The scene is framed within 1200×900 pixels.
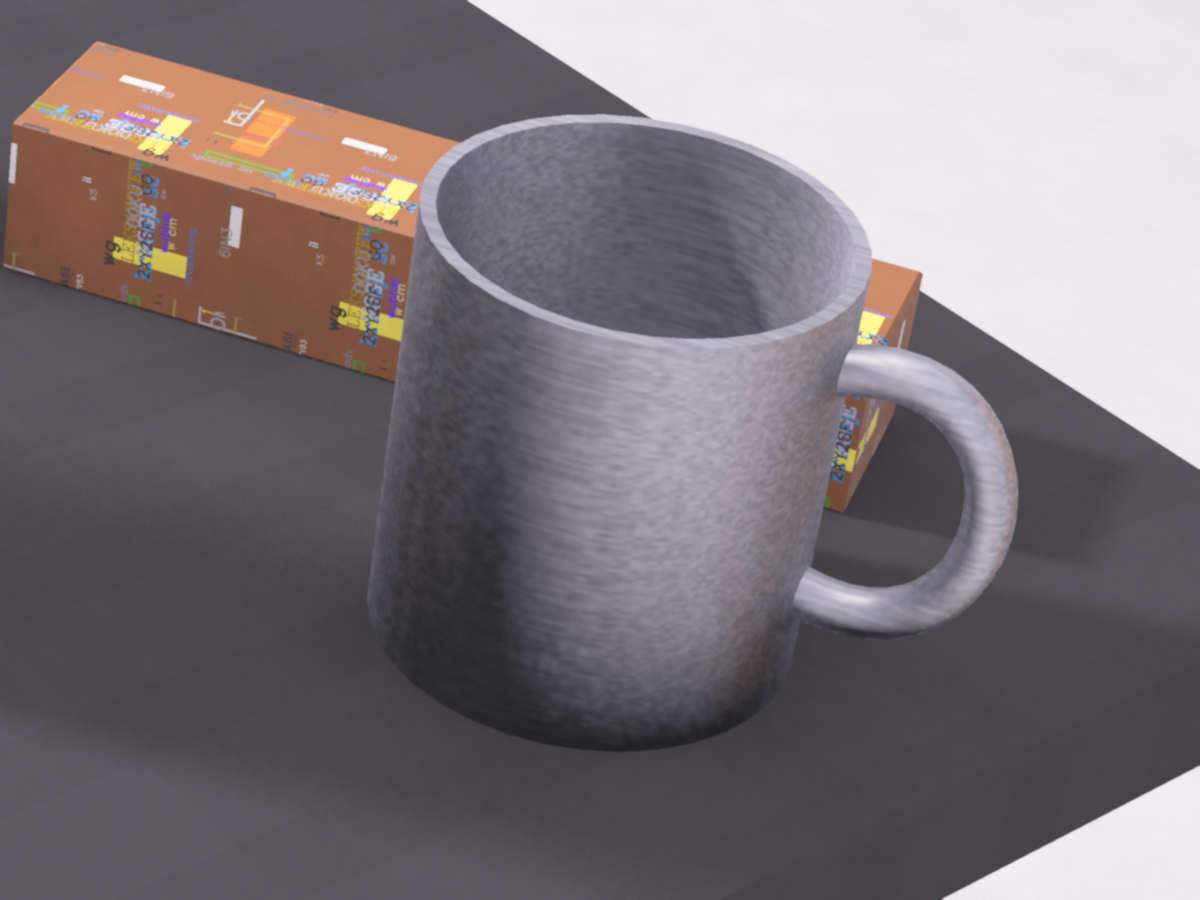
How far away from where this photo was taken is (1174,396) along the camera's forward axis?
263.8 cm

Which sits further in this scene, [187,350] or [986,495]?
[187,350]

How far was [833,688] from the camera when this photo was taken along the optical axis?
765mm

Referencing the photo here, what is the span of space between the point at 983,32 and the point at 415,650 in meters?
2.372

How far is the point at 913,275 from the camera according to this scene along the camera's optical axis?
83.0 centimetres

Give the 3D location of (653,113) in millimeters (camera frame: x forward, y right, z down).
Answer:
(2874, 39, -246)

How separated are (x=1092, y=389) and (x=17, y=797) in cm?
198.0

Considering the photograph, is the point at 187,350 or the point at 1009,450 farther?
the point at 187,350

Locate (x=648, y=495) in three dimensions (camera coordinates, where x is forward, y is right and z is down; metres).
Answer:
(0.706, 0.009, 0.008)

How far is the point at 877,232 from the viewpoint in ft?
9.090

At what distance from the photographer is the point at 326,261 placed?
0.825 metres

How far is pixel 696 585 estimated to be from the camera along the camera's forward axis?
721 millimetres

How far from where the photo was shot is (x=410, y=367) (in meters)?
0.726

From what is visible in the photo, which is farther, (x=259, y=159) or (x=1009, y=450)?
(x=259, y=159)

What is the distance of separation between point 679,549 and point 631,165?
88 mm

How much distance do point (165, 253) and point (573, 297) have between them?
0.349ft

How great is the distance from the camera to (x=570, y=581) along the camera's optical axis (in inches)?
28.21

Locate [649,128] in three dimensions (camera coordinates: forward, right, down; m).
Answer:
(0.757, 0.010, -0.062)

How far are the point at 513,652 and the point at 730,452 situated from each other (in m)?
0.059

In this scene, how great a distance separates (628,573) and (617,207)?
8.7 centimetres

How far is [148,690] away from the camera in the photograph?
734 mm
